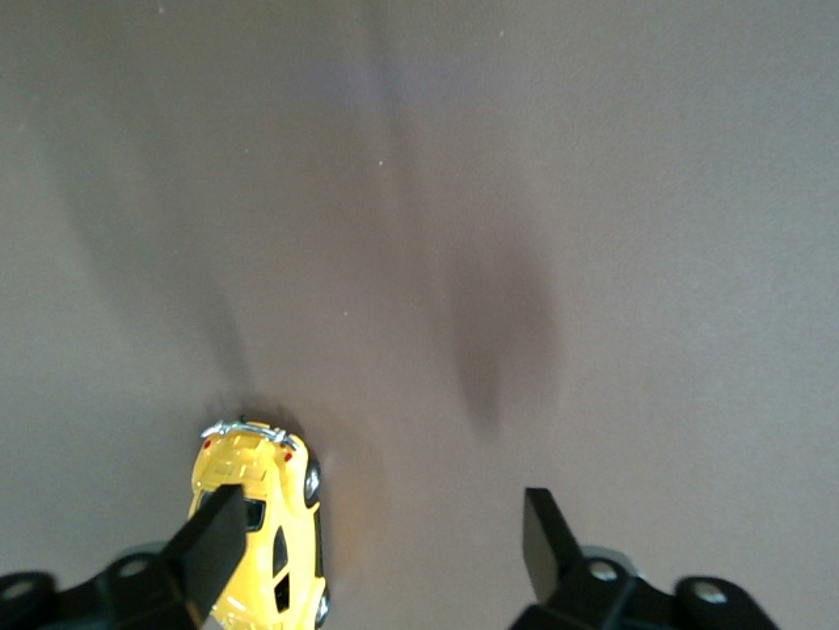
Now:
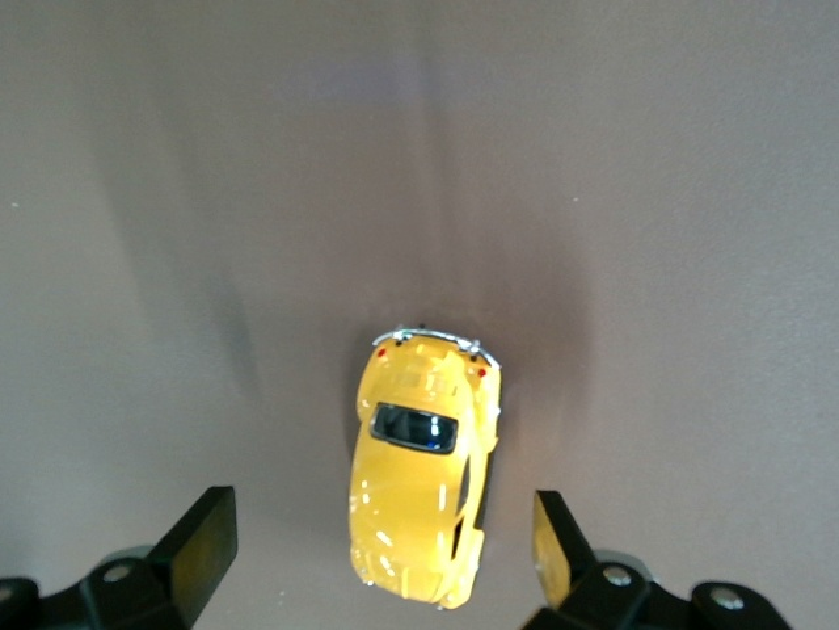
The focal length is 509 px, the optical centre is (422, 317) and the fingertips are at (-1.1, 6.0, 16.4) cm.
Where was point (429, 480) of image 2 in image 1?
[246, 552]
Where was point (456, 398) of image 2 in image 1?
[265, 482]
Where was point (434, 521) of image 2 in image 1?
[256, 584]
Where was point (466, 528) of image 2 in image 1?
[298, 581]
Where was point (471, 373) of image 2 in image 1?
[279, 458]
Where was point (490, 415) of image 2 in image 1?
[299, 489]
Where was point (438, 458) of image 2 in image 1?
[251, 534]
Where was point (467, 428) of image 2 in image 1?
[276, 505]
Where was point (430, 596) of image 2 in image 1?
out of view
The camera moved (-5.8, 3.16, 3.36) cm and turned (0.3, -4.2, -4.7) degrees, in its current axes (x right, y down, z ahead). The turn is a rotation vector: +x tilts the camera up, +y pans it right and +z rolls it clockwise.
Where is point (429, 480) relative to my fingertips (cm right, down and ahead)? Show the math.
Match in image 1: (246, 552)
Lens distortion: small
Without the rotation = (246, 552) rotated by (-0.3, 4.2, 4.7) degrees = (268, 536)
Shift in x = 268 - 429 = -161 px
Pixels from centre = 268 - 422 = -154 px
Depth = (focal length * move right - pixels from centre * move ahead) / shift = (509 * (-5.8) - (-154) * 3.36) / (-161) = (-2952.2 - (-517.44)) / (-161) = -2434.76 / (-161) = 15.1 cm
Right of the camera = (x - centre x) * depth / focal length = (429 - 422) * 15.1 / 509 = 0.2 cm
Down from the camera = (y - centre y) * depth / focal length = (480 - 317) * 15.1 / 509 = 4.8 cm
Offset = (right, down, depth) - fingertips = (0.2, 4.8, 15.1) - (-1.1, 6.0, 16.4) = (1.3, -1.2, -1.3) cm
Is that point where the fingertips would close? maybe
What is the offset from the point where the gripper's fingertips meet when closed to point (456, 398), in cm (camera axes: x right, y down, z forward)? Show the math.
Match in image 1: (265, 482)
Lens distortion: small
Without the rotation = (265, 482) rotated by (-0.3, 4.2, 4.7) degrees = (292, 470)
Shift in x = 292 - 456 = -164 px
Pixels from centre = 292 - 422 = -130 px
Depth = (focal length * move right - pixels from centre * move ahead) / shift = (509 * (-5.8) - (-130) * 3.36) / (-164) = (-2952.2 - (-436.8)) / (-164) = -2515.4 / (-164) = 15.3 cm
Right of the camera = (x - centre x) * depth / focal length = (456 - 422) * 15.3 / 509 = 1.0 cm
Down from the camera = (y - centre y) * depth / focal length = (398 - 317) * 15.3 / 509 = 2.4 cm
Offset = (right, down, depth) - fingertips = (1.0, 2.4, 15.3) - (-1.1, 6.0, 16.4) = (2.1, -3.6, -1.1) cm
Is that point where the fingertips would close? no
